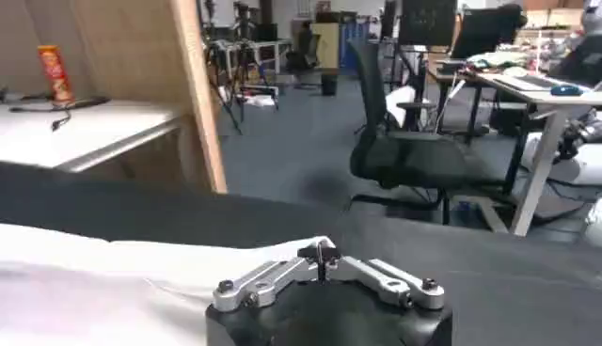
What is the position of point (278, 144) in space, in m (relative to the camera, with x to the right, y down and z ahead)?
(-0.255, -0.342, 3.218)

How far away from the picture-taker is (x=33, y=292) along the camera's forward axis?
0.32 m

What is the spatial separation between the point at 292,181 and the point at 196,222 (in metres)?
2.02

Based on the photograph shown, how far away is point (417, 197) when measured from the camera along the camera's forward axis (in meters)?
2.14

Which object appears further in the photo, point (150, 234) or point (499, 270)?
point (150, 234)

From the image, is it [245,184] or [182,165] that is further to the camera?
[245,184]

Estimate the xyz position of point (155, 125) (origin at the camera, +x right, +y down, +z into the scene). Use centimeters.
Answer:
(-47.9, -16.7, 98.9)

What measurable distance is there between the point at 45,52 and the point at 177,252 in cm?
131.4

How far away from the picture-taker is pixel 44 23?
1.36 m

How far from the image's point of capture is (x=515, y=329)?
0.28 metres

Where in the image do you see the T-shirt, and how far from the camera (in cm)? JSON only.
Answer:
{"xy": [141, 273], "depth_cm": 32.8}

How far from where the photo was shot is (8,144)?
79.1 cm

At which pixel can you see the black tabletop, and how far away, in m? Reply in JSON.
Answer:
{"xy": [489, 263], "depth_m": 0.352}

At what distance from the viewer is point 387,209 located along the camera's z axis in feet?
6.69

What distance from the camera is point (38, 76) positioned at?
1.51 m

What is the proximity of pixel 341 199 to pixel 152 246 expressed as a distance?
1900mm

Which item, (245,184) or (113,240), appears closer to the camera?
(113,240)

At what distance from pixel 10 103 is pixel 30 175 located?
924mm

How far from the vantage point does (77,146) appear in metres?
0.78
